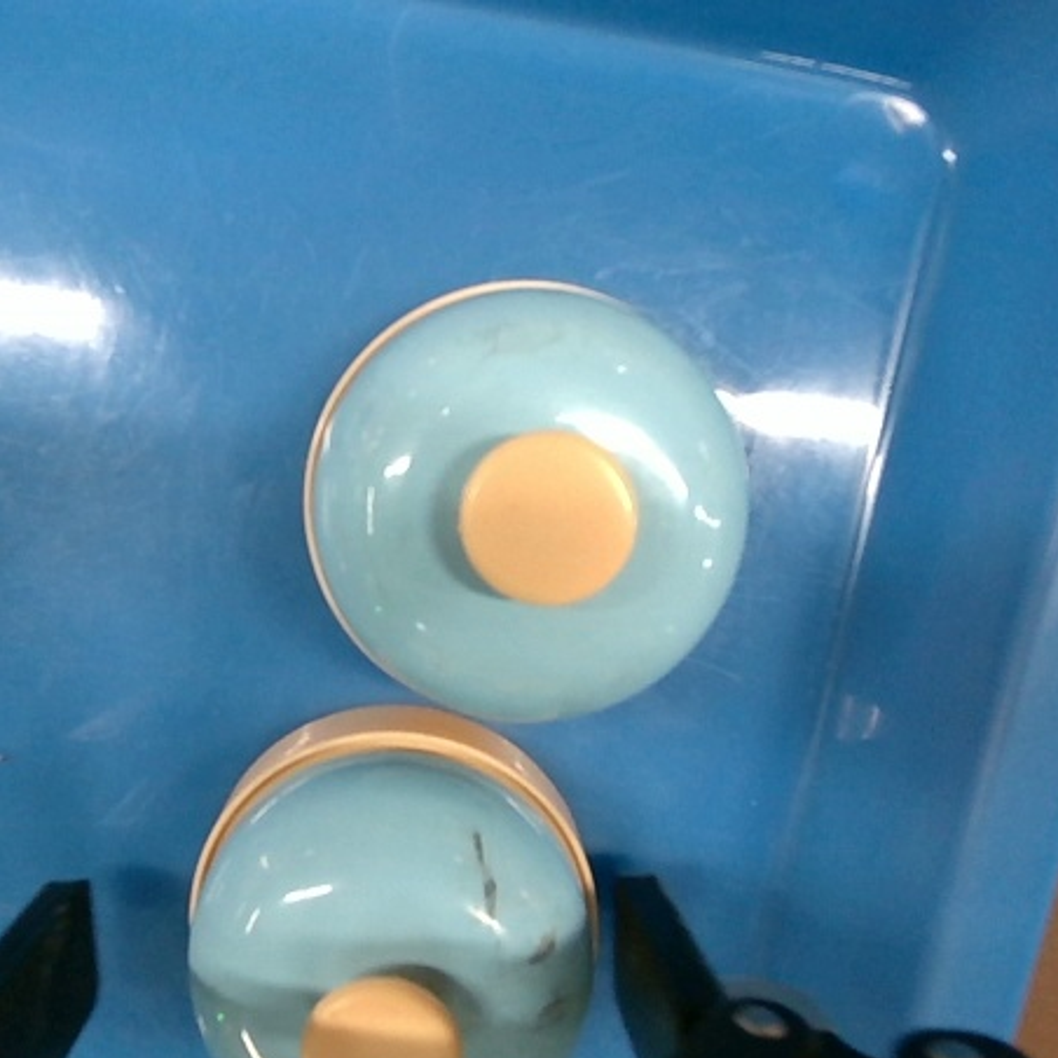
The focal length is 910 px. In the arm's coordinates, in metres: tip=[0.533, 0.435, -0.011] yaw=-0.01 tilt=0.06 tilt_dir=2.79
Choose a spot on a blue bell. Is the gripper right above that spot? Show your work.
Blue bell: pixel (396, 902)
Going straight down, the gripper lands at: (352, 895)
Error right in the image ≈ 0.011 m
Error up in the image ≈ 0.021 m
Image right, in the arm's axes = (cos(yaw), sin(yaw)) = (cos(-0.01), sin(-0.01)) = (1.000, -0.010)
Image up, in the arm's axes = (-sin(yaw), cos(yaw)) = (0.010, 1.000)
Move = error right × image right + error up × image up = 0.011 × (1.000, -0.010) + 0.021 × (0.010, 1.000) = (0.011, 0.021) m
New position = tip + move = (0.533, 0.435) + (0.011, 0.021) = (0.544, 0.456) m
Distance to move = √(0.011² + 0.021²) = 0.024 m
Lined up (within 0.02 m)? 0.024 ≥ 0.02, so no
